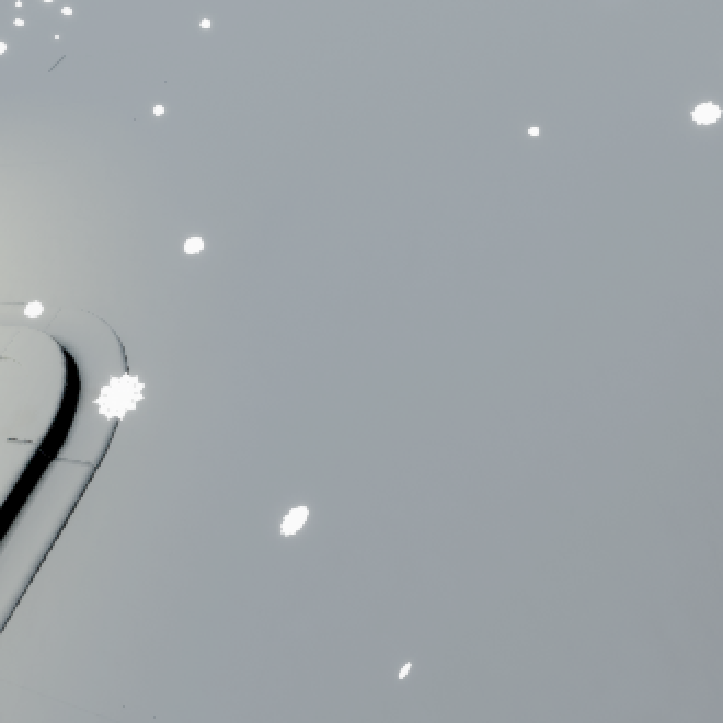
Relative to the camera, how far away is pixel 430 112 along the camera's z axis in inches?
270

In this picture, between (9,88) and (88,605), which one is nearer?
(88,605)

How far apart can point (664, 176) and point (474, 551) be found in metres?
3.25

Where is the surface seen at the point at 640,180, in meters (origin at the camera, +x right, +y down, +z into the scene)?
(2.24, -1.45, 5.35)

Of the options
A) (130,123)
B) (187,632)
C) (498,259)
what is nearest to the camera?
(187,632)

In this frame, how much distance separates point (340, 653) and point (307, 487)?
3.42 feet

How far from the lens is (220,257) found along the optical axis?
664 centimetres

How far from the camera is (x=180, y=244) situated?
22.9 feet

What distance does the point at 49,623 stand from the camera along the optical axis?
4.96 meters

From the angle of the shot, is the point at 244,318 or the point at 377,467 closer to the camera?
the point at 377,467

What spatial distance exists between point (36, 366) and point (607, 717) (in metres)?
4.92

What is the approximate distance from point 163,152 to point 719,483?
688cm

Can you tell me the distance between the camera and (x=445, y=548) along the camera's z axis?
14.0 ft

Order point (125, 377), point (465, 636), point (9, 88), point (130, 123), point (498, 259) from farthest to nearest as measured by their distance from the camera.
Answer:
point (9, 88)
point (130, 123)
point (498, 259)
point (465, 636)
point (125, 377)

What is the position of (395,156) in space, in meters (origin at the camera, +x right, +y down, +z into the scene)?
(0.34, -2.03, 6.64)

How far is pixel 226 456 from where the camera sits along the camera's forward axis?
5232 millimetres

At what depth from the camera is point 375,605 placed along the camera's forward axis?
424 centimetres

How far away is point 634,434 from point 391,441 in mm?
1536

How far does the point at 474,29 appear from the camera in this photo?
24.8 ft

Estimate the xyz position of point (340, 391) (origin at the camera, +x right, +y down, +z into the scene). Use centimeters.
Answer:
(-14, 18, 520)

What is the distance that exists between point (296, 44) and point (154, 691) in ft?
24.5

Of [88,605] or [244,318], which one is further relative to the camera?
[244,318]

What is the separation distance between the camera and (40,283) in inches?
291
